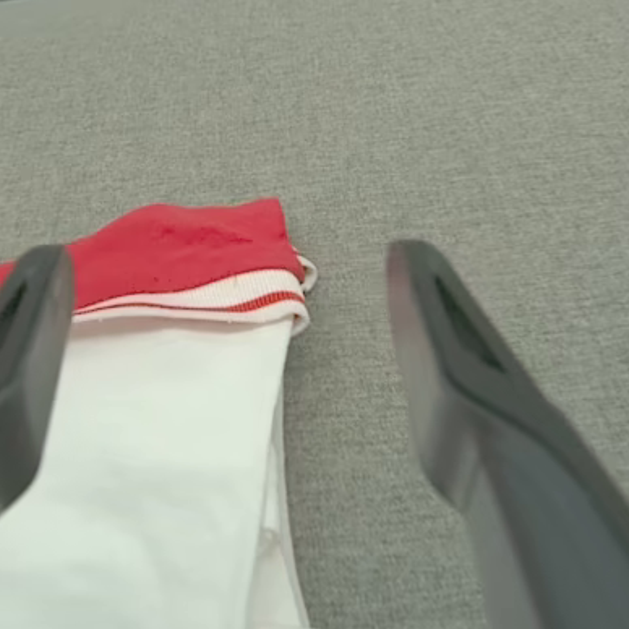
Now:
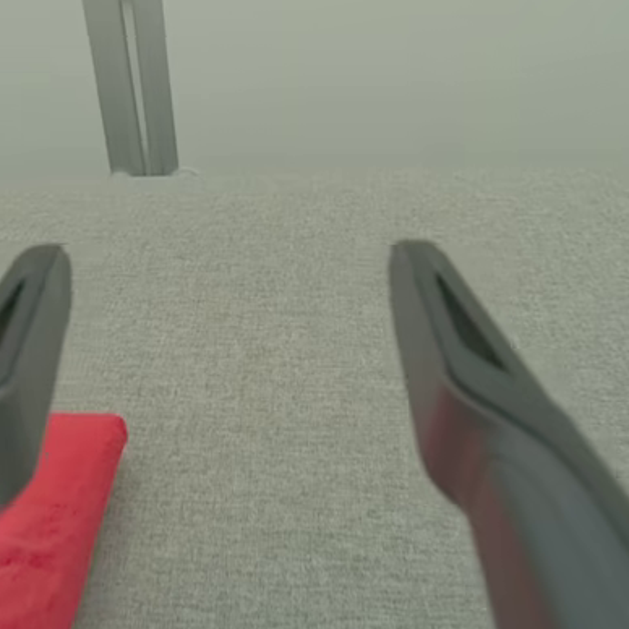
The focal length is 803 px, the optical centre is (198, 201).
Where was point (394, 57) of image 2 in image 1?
out of view
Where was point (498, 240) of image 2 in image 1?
[357, 17]
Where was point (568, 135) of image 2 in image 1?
out of view
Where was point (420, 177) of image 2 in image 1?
out of view
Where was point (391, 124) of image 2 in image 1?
out of view
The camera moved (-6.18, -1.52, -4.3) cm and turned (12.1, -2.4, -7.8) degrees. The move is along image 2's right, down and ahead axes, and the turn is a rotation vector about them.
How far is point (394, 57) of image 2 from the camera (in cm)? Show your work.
Same point in image 1: out of view, so can't triangulate
Depth by eye ≈ 78.6 cm
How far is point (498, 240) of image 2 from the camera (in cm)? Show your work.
Same point in image 1: (357, 17)
Lens distortion: small
With the camera's turn undone = (357, 17) rotated by (-12.1, 2.4, 7.8) degrees = (400, 213)
Shift in x = 400 − 498 = -98 px
Pixels from centre = 400 − 198 = 202 px
Depth = (focal length × move right − pixels from centre × move ahead) / shift = (803 × (-6.18) − 202 × (-4.3)) / (-98) = (-4962.54 − (-868.6)) / (-98) = -4093.94 / (-98) = 41.8 cm
